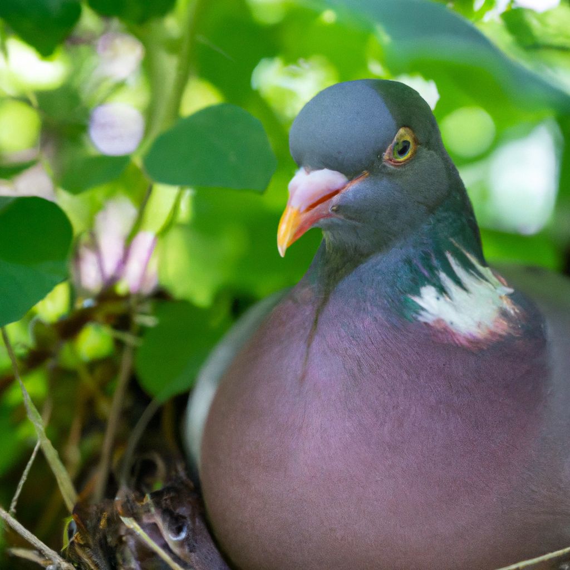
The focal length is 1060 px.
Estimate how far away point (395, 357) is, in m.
0.239
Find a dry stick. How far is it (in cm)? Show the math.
Location: (113, 422)
Endpoints: (96, 501), (131, 345)
Apparent size = sqrt((131 - 96)**2 + (501 - 345)**2) = 160 px
Actual size ~ 4.7 cm
Depth = focal length * actual size / apparent size = 1060 * 4.7 / 160 = 31.1 cm
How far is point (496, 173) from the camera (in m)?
0.345
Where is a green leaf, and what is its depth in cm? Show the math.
Location: (214, 151)
Endpoints: (145, 157), (270, 148)
Apparent size = sqrt((270 - 145)**2 + (157 - 148)**2) = 125 px
Actual size ~ 3.0 cm
Depth = focal length * actual size / apparent size = 1060 * 3.0 / 125 = 25.4 cm
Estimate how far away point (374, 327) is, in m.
0.242
